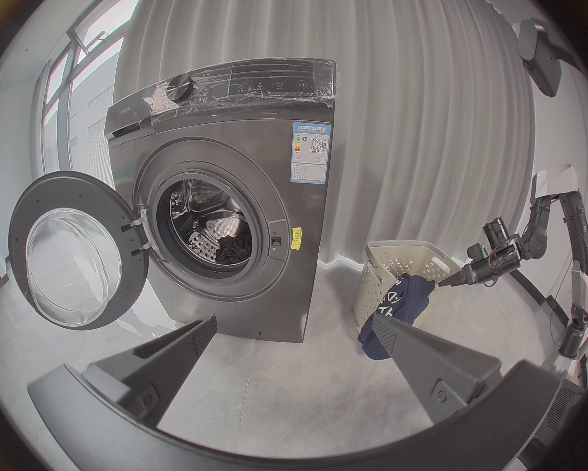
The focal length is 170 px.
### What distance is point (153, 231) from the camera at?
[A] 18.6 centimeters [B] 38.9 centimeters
B

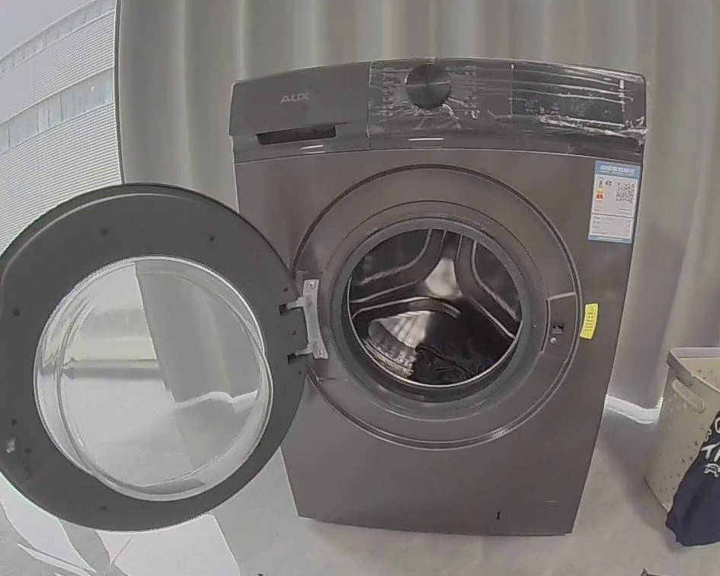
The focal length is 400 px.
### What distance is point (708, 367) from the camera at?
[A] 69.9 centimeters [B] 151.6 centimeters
A

